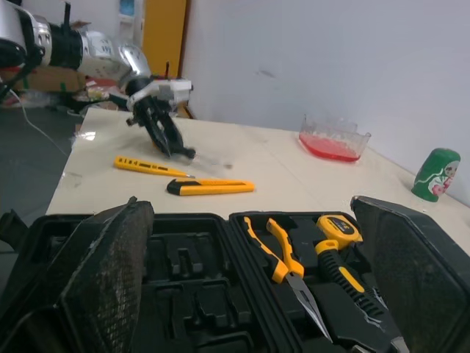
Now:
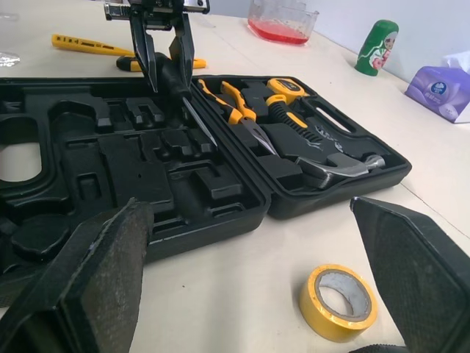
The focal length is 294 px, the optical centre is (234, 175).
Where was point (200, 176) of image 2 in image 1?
out of view
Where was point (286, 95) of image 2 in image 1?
[338, 241]
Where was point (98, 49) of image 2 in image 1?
[154, 170]
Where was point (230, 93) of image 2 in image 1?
[276, 236]
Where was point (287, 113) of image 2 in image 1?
[340, 268]
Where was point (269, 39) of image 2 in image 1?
[319, 156]
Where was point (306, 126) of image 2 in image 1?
[363, 291]
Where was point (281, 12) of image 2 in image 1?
[332, 131]
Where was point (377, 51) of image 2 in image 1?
[437, 178]
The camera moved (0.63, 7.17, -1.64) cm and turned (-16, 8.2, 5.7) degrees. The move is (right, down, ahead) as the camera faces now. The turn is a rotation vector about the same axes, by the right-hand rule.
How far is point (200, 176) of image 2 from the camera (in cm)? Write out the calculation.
Same point in image 1: out of view, so can't triangulate
Depth ≈ 23.8 cm
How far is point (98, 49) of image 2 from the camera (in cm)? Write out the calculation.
Same point in image 1: (154, 170)
Lens distortion: small
With the camera's turn undone = (154, 170) rotated by (16, -8.2, -5.7) degrees = (97, 94)
Parallax in y = 94 - 49 = 45 px
Pixels from centre = 94 - 175 = -81 px
Depth = (focal length × move down - pixels from centre × move ahead) / parallax = (294 × 7.17 - (-81) × (-1.64)) / 45 = (2107.98 - 132.84) / 45 = 1975.14 / 45 = 43.9 cm
